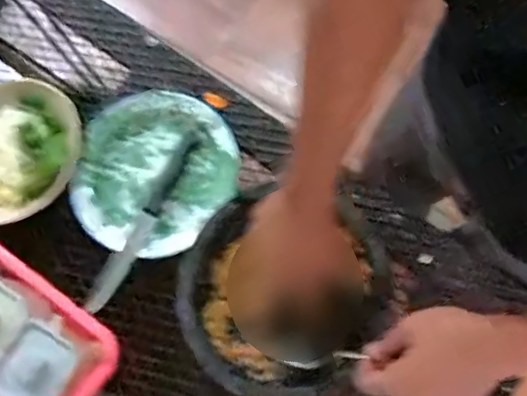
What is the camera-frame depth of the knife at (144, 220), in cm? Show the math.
Edge pixels: (197, 135), (90, 313)
Physical span across the view ≈ 26.5 cm
Apparent span = √((197 − 90)² + (313 − 135)²) = 208 px
Focal length ≈ 560 px
Depth = focal length × physical span / apparent span = 560 × 26.5 / 208 = 71.3 cm
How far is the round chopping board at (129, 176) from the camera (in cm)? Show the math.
Edge pixels: (71, 182), (239, 182)
Physical span across the view ≈ 22.0 cm
Apparent span = 239 − 71 = 168 px
Depth = focal length × physical span / apparent span = 560 × 22.0 / 168 = 73.3 cm
